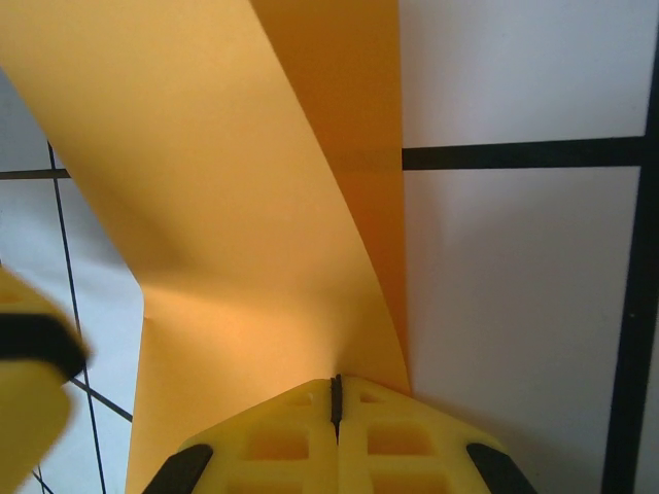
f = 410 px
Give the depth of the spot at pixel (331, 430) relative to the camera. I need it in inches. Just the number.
2.6
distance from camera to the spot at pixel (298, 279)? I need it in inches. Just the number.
3.5
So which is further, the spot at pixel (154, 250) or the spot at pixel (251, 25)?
spot at pixel (154, 250)
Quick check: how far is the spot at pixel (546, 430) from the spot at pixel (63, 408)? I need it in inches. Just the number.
3.4
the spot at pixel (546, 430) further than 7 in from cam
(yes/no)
No.
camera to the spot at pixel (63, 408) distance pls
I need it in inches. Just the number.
2.9
